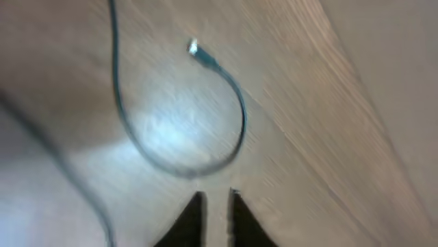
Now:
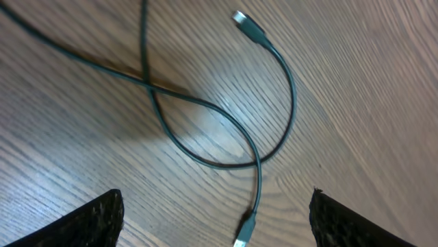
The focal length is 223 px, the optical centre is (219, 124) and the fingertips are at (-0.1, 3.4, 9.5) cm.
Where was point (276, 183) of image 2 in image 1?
[241, 180]
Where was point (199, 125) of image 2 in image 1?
[170, 139]
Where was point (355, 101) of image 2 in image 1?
[291, 106]
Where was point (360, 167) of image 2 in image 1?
[303, 157]
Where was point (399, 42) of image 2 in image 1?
[314, 58]
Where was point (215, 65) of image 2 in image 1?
[179, 90]
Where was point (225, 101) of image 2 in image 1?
[190, 119]
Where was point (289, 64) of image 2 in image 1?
[237, 82]
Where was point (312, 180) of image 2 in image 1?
[267, 173]
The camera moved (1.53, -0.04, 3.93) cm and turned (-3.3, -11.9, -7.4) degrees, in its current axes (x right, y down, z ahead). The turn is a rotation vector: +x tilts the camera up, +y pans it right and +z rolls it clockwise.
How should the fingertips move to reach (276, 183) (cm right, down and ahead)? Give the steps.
In image 1: (241, 180)
Lens distortion: small
Corrected for the turn = (241, 180) rotated by (3.3, 11.9, 7.4) degrees = (282, 174)
Parallax in y = 174 − 183 = -9 px, too small to triangulate
Estimated depth ≈ 23.9 cm
Right of the camera = (x − centre x) × depth / focal length = (276 − 219) × 23.9 / 223 = 6.1 cm
Down from the camera = (y − centre y) × depth / focal length = (183 − 124) × 23.9 / 223 = 6.3 cm
From the fingertips = (right, down, depth) − fingertips = (6.1, 6.3, 23.9) − (-0.1, 3.4, 9.5) = (6.2, 2.9, 14.4) cm
Would closing now pinch that exact spot? no
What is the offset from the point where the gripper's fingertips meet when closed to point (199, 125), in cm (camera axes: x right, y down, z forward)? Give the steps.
In image 1: (170, 139)
Lens distortion: small
Corrected for the turn = (170, 139) rotated by (3.3, 11.9, 7.4) degrees = (216, 123)
Parallax in x = 216 − 199 = 17 px
Pixels from centre = 216 − 219 = -3 px
Depth = (focal length × move right − pixels from centre × move ahead) / parallax = (223 × 1.53 − (-3) × 3.93) / 17 = (341.19 − (-11.79)) / 17 = 352.98 / 17 = 20.8 cm
Right of the camera = (x − centre x) × depth / focal length = (199 − 219) × 20.8 / 223 = -1.9 cm
Down from the camera = (y − centre y) × depth / focal length = (125 − 124) × 20.8 / 223 = 0.1 cm
From the fingertips = (right, down, depth) − fingertips = (-1.9, 0.1, 20.8) − (-0.1, 3.4, 9.5) = (-1.8, -3.3, 11.3) cm
Would closing now pinch that exact spot? no
